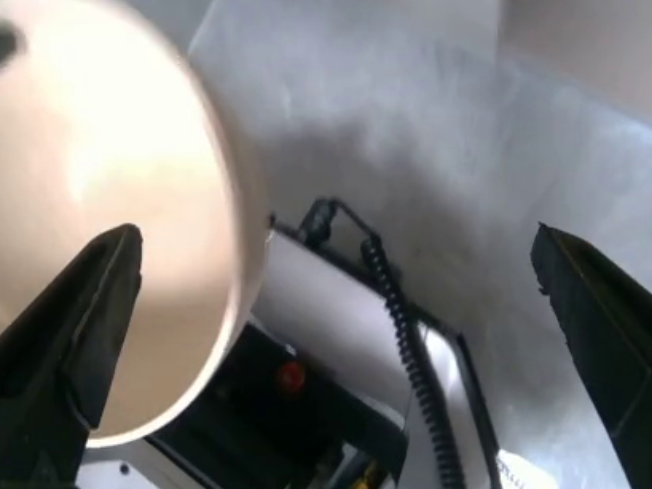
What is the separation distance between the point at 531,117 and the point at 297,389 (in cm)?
43.3

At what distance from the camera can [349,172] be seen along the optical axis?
2.421 feet

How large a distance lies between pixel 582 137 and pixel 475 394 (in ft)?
1.151

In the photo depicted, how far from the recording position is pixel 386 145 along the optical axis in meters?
0.718

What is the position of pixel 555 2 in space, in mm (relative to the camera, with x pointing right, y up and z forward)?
(229, 243, 535)

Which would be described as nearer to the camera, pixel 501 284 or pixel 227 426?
pixel 227 426

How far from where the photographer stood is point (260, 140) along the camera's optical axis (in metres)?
0.784

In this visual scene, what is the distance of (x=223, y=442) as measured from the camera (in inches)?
18.27

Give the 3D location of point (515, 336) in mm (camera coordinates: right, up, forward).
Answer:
(242, -118, 678)

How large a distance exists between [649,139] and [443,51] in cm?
26.4

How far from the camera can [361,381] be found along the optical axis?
0.527 metres

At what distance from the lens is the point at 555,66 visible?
0.542 m

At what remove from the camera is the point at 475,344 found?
700 mm

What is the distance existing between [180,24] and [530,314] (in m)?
0.629

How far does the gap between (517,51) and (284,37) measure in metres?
0.340

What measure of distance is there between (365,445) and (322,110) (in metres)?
0.452

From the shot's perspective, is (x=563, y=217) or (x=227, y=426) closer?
(x=227, y=426)

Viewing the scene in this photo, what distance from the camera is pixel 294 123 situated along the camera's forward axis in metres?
0.760

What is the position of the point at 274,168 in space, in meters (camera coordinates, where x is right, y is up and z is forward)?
(-0.077, 0.114, 0.780)

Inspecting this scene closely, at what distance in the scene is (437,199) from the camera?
0.701 m

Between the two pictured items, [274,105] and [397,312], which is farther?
[274,105]
